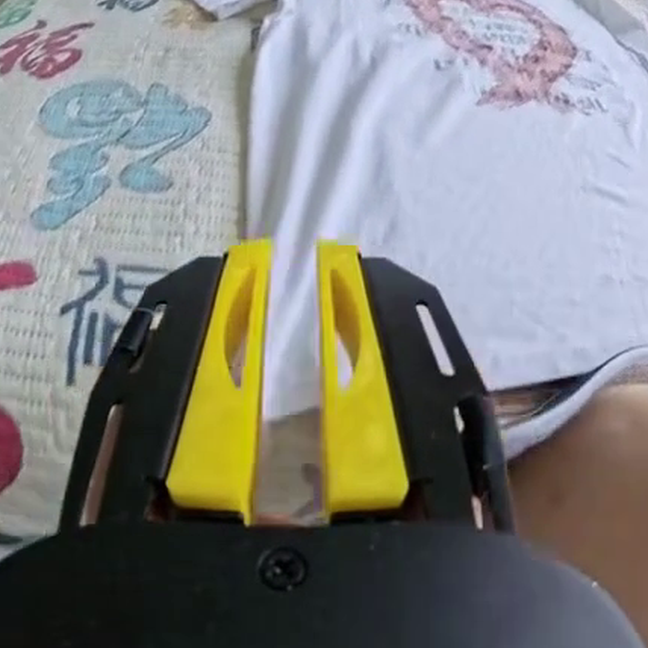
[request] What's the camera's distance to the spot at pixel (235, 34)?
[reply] 0.480 metres
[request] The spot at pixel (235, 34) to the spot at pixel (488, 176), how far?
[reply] 0.386 metres
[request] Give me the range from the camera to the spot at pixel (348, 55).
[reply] 0.470 metres
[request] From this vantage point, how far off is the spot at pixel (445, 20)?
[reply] 0.533 metres
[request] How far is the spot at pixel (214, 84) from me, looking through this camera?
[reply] 0.444 metres
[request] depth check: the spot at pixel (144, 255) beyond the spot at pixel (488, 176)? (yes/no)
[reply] no
